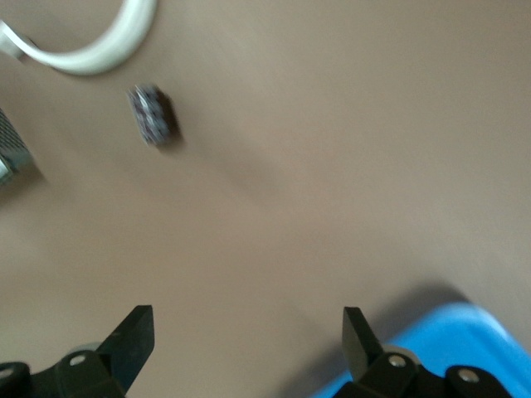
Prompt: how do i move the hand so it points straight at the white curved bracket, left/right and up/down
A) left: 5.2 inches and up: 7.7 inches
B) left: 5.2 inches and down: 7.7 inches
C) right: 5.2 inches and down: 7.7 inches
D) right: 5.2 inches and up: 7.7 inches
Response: A)

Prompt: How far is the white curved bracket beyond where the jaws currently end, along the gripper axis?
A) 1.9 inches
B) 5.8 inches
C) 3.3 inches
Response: B)

